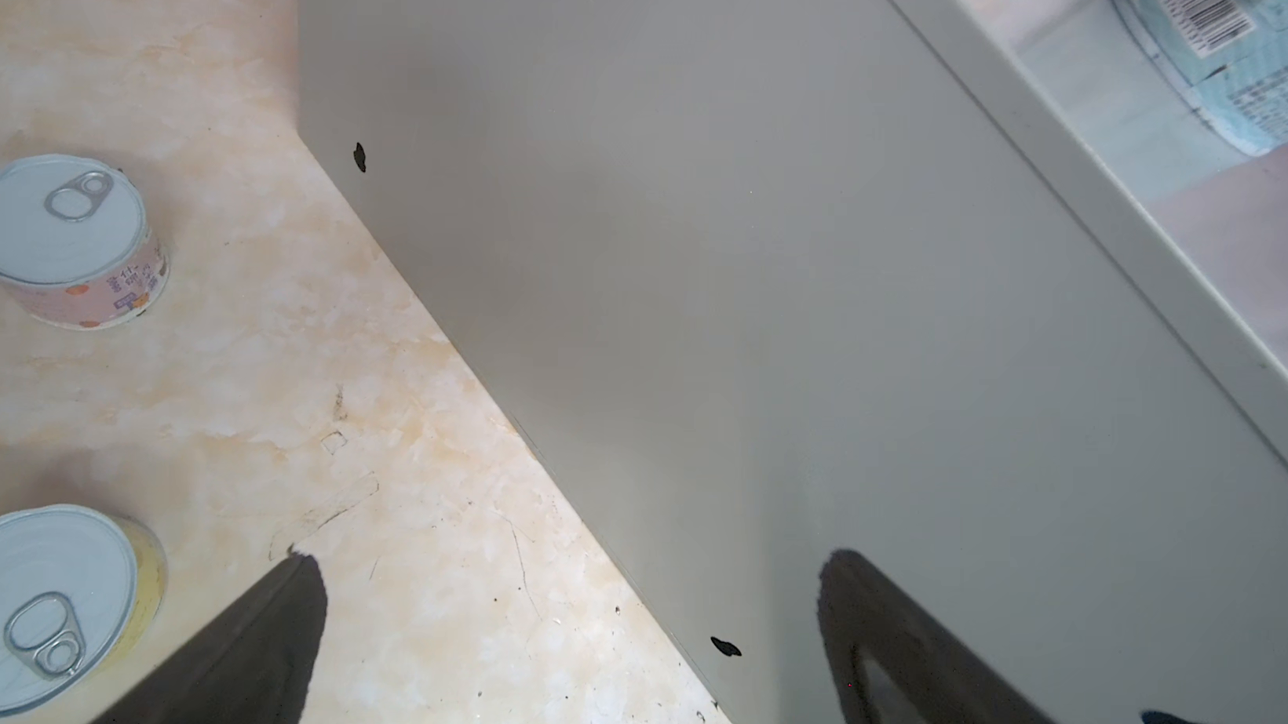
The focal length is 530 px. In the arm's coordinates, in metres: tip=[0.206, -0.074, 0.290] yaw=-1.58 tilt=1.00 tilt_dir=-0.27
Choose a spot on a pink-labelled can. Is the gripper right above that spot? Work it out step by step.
Pink-labelled can: pixel (58, 233)
Where the gripper would land: (390, 586)
Error right in the picture ≈ -0.197 m
Error up in the picture ≈ 0.154 m
Picture right, in the arm's axes = (cos(yaw), sin(yaw)) = (cos(-1.58), sin(-1.58)) = (-0.009, -1.000)
Picture up, in the arm's axes = (-sin(yaw), cos(yaw)) = (1.000, -0.009)
Move = error right × picture right + error up × picture up = -0.197 × (-0.009, -1.000) + 0.154 × (1.000, -0.009) = (0.156, 0.196) m
Target = tip + move = (0.206, -0.074) + (0.156, 0.196) = (0.362, 0.122) m
Distance to move = √(0.156² + 0.196²) = 0.251 m
Lined up (within 0.02 m)? 0.251 ≥ 0.02, so no
